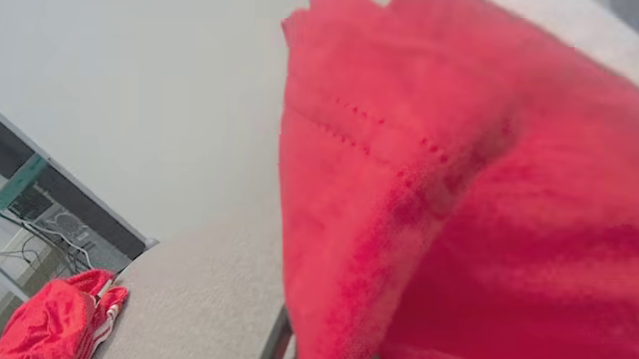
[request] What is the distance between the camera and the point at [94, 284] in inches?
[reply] ~20.9 inches
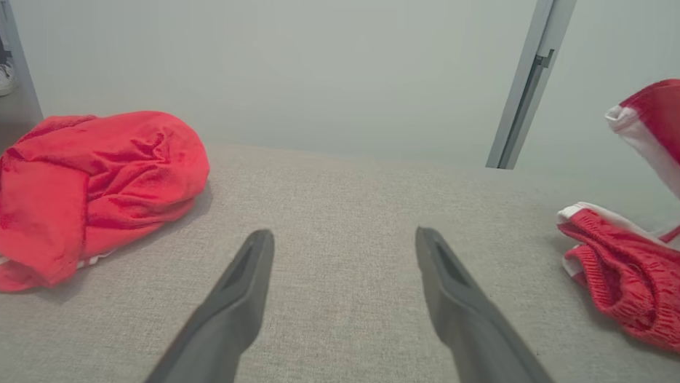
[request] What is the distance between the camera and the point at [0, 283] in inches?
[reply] ~9.4 inches
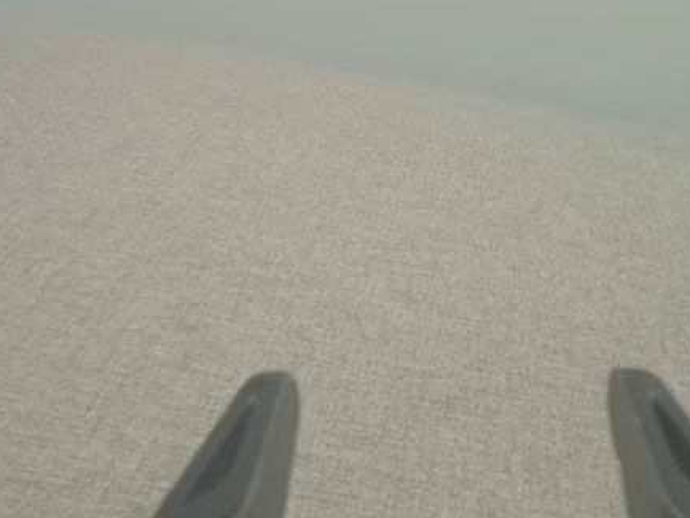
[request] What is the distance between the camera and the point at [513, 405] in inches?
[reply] ~8.6 inches
